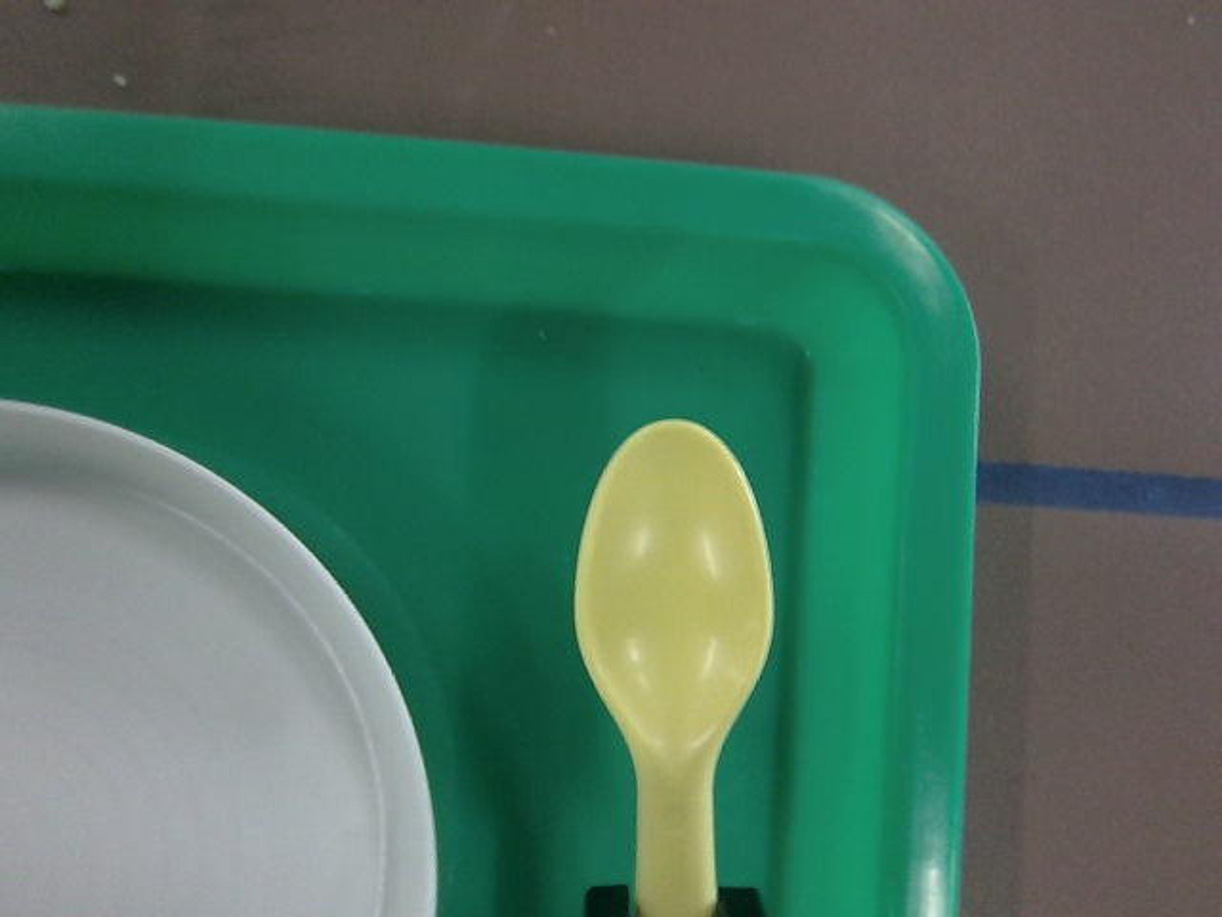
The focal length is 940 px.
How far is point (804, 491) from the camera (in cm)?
21.2
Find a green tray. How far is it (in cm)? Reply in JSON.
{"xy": [896, 574], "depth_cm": 18.9}
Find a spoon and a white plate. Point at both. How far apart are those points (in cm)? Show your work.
Spoon: pixel (674, 591), depth: about 17.2 cm
White plate: pixel (172, 669), depth: about 19.2 cm
Offset across the image: about 10.6 cm
Depth offset = 19.2 - 17.2 = 2.0 cm
Total distance = sqrt(offset across the image^2 + depth offset^2) = sqrt(10.6^2 + 2.0^2) = 10.8 cm
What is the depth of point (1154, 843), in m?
0.223
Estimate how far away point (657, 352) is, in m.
0.213
